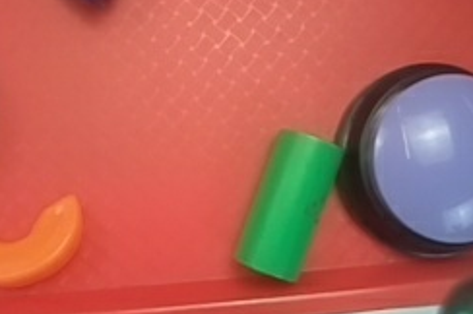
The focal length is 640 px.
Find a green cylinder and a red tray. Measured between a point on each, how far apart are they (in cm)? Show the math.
Green cylinder: at (287, 204), depth ≈ 27.1 cm
Red tray: at (192, 262), depth ≈ 29.3 cm
Offset in the image plane ≈ 4.9 cm
Depth offset = 29.3 - 27.1 = 2.2 cm
Straight-line distance = sqrt(offset in the image plane^2 + depth offset^2) = sqrt(4.9^2 + 2.2^2) = 5.4 cm
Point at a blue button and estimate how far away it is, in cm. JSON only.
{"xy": [446, 154], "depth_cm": 26.5}
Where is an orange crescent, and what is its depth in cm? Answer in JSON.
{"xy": [20, 247], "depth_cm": 28.3}
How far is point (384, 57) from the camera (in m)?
0.303
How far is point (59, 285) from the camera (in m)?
0.291
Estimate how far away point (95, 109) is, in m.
0.299
